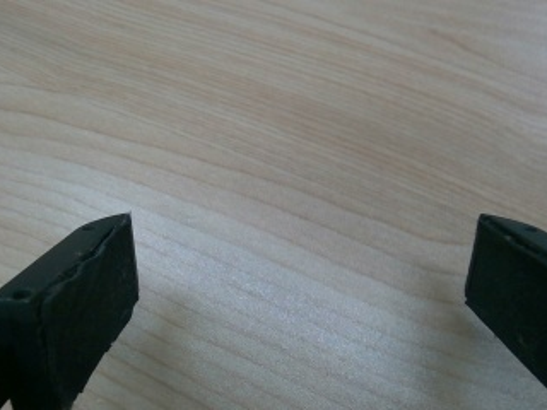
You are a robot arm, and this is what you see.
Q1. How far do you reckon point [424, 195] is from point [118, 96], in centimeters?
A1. Best guess: 12.3 centimeters.

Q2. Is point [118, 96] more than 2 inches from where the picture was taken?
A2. yes

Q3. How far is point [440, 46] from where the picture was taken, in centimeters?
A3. 15.8 centimeters from the camera.

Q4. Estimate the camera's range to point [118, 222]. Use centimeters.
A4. Point [118, 222] sits about 8.2 centimeters away.

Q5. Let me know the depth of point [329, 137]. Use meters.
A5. About 0.136 meters from the camera.

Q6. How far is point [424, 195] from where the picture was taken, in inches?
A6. I'd say 4.8 inches.

